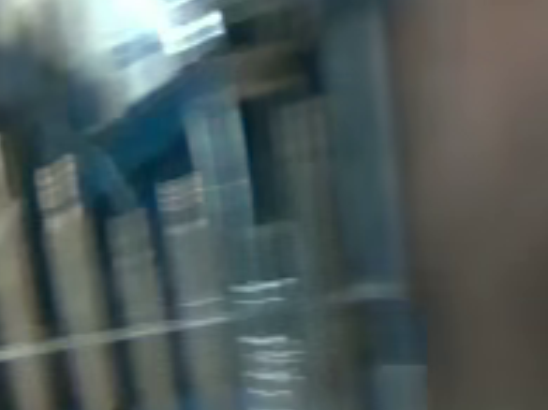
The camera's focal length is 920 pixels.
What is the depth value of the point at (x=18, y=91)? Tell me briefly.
160 mm, roughly.
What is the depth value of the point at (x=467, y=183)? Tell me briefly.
171 mm, roughly.
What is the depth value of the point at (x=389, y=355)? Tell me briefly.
178 mm, roughly.
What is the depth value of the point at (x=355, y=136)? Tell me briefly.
165 mm, roughly.
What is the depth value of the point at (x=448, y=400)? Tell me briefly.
182 mm, roughly.
